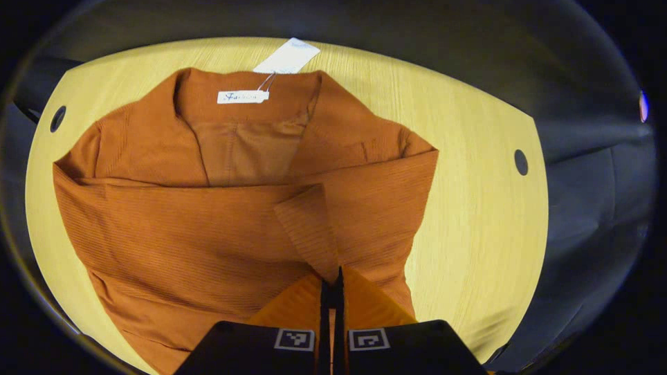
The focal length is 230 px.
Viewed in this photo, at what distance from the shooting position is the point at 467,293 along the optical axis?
0.247 metres

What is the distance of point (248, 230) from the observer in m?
0.179

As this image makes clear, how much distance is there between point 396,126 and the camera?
236mm

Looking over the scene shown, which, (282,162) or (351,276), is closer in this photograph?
(351,276)

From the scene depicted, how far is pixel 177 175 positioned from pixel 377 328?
231 mm

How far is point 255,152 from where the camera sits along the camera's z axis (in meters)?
0.216

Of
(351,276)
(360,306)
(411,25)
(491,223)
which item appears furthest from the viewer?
(491,223)

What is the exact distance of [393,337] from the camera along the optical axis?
62 millimetres

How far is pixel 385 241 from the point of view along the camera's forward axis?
20.7 cm

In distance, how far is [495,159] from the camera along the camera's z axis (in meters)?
0.290

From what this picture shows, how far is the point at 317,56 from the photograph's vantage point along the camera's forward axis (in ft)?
0.774

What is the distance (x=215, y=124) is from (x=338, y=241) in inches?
7.41

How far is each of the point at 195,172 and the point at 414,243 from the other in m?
0.254

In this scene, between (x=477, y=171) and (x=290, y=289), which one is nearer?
(x=290, y=289)

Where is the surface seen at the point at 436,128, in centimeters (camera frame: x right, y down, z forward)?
(14.0, -9.1, 26.8)

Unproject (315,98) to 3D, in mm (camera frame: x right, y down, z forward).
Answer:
(-20, -110, 224)

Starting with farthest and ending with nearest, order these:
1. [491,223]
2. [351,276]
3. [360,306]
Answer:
[491,223], [351,276], [360,306]

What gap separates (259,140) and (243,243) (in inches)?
4.69

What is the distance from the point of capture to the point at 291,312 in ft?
0.294

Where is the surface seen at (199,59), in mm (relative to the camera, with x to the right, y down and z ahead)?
(-179, -191, 206)

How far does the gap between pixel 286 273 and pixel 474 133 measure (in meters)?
0.338

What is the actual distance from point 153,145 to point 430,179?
1.039ft

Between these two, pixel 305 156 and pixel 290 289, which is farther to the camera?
pixel 305 156
